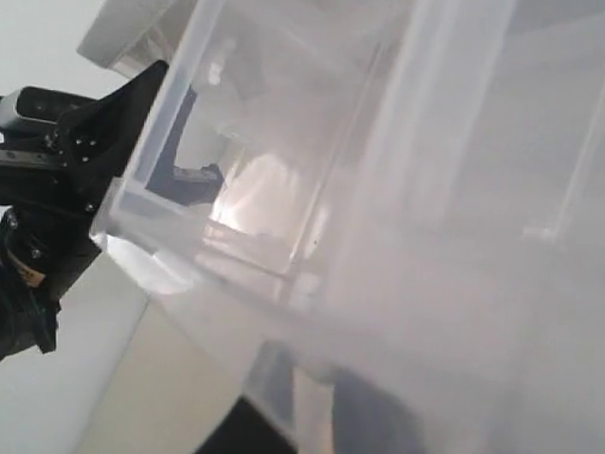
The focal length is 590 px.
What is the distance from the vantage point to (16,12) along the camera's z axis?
780mm

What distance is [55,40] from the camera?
2.630 ft

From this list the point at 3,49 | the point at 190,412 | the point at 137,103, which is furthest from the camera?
the point at 3,49

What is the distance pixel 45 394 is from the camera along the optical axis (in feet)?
2.626

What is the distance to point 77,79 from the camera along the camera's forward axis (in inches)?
32.05

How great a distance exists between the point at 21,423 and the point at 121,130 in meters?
0.620

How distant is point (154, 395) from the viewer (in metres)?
0.686

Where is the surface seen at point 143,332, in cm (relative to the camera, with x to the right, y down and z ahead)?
(-21.8, 14.4, 82.6)

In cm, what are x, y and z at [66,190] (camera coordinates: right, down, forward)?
(-12.8, -2.0, 32.8)

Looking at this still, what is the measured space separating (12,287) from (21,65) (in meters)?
0.511

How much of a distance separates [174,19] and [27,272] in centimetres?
20.4

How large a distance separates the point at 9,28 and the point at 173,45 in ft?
2.012

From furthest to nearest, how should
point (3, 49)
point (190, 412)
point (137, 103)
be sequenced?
point (3, 49)
point (190, 412)
point (137, 103)

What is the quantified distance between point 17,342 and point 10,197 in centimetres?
12.9

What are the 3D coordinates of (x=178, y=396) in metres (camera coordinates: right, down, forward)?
(-0.130, 0.178, 0.629)

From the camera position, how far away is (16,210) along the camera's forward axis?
13.59 inches

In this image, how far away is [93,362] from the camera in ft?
2.722

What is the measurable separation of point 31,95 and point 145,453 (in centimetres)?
40.4

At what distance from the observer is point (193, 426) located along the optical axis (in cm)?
56.5

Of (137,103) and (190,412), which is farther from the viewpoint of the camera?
(190,412)

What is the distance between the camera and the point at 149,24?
25.3 cm
